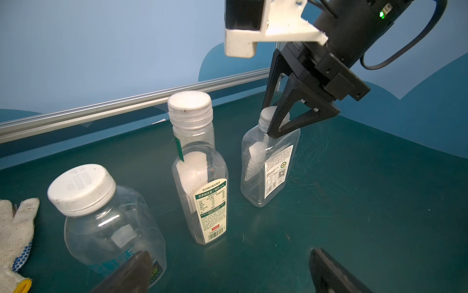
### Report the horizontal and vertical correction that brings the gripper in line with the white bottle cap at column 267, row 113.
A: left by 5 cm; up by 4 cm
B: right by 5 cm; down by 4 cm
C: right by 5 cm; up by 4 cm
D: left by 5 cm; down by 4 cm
C

